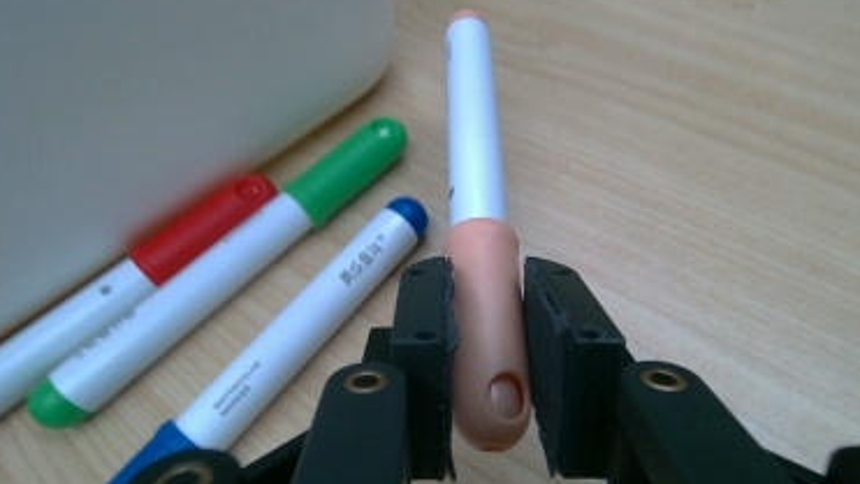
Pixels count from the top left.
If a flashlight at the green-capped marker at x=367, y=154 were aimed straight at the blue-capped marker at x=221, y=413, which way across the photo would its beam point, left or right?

left

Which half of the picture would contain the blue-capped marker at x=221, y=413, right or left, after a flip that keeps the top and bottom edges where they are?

right

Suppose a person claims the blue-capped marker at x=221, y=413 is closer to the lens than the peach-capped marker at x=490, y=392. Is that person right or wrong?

wrong

